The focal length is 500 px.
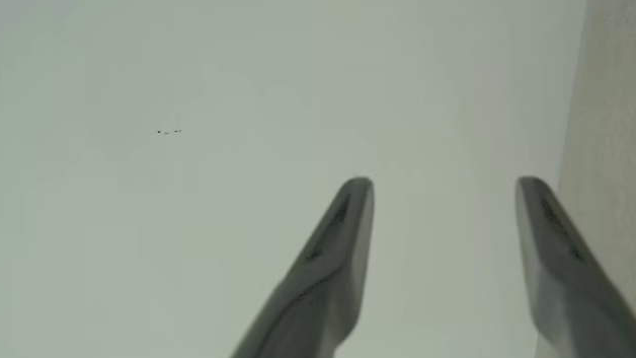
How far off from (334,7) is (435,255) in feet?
1.47

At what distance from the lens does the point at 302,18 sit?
62.2 centimetres

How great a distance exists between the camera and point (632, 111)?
0.832 ft

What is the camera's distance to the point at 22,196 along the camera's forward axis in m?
0.88

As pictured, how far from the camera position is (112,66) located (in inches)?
27.69

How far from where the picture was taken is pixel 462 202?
754 millimetres

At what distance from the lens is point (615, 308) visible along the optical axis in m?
0.07

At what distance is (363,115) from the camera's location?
69.0cm

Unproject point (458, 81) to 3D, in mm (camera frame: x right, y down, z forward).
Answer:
(183, -130, 630)

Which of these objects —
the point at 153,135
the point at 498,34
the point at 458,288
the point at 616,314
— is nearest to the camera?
the point at 616,314

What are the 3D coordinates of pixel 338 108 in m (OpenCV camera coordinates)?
(0.029, -0.098, 0.688)

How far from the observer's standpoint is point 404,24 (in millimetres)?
599

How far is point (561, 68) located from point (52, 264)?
90.4cm

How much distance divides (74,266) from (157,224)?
206 mm

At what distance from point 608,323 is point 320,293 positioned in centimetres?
4.7

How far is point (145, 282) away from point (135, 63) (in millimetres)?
433

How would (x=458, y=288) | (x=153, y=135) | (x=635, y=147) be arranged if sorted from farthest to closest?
1. (x=458, y=288)
2. (x=153, y=135)
3. (x=635, y=147)

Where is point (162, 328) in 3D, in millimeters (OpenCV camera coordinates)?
(-290, 286, 1047)

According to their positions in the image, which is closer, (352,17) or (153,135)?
(352,17)

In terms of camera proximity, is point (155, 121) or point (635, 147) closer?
point (635, 147)

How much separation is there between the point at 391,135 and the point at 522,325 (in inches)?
20.15

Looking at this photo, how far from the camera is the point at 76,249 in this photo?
940 millimetres

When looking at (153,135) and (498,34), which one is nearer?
(498,34)
